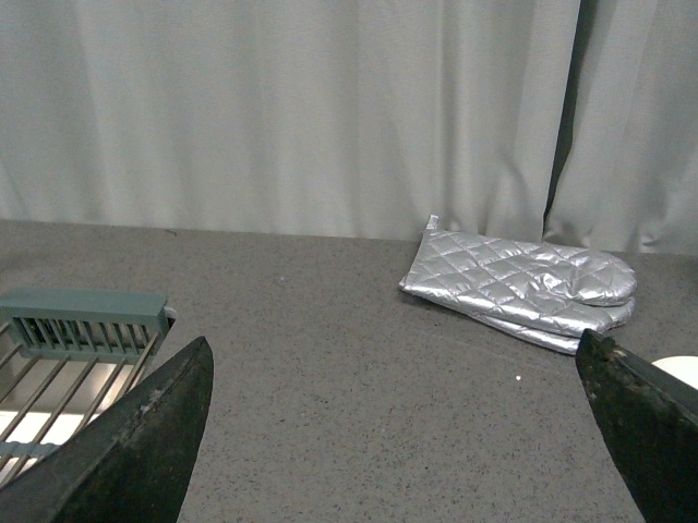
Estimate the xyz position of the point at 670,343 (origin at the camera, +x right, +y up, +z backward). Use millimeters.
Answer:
(367, -87, -492)

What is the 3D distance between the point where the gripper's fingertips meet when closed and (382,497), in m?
0.28

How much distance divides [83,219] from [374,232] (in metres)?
0.46

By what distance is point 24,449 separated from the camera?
0.39m

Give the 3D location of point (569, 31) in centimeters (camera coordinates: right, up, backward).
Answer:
(24.7, 26.4, -48.1)

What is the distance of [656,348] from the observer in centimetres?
48.6

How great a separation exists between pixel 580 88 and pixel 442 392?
0.40 metres

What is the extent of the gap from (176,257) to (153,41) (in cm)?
27.4

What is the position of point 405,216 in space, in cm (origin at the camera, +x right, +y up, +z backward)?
(8.2, 7.5, -63.5)

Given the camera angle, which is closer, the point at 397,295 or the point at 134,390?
the point at 134,390

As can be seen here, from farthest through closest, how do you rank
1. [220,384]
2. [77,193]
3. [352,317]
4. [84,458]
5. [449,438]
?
[77,193]
[352,317]
[220,384]
[449,438]
[84,458]

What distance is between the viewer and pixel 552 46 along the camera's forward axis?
1.605ft

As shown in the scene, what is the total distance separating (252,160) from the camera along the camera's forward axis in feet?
1.99

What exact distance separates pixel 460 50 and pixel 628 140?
0.26 meters

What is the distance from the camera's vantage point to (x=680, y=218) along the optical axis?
0.62 m

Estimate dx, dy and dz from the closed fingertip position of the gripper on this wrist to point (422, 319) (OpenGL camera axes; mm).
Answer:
(76, -43, -408)

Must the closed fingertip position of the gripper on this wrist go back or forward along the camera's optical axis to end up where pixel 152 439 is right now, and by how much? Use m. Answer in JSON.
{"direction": "back", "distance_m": 0.029}

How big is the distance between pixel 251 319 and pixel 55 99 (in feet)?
1.34

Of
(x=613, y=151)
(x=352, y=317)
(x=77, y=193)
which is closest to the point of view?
(x=352, y=317)

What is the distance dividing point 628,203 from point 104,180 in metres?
0.77

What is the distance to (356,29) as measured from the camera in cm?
50.9

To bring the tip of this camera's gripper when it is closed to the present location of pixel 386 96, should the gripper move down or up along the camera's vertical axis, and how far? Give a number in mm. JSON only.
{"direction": "up", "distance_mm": 234}

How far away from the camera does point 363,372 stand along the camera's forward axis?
439 mm

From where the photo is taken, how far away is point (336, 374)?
0.43 m

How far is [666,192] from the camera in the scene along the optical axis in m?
0.61

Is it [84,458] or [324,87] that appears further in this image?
[324,87]

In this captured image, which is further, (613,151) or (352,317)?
(613,151)
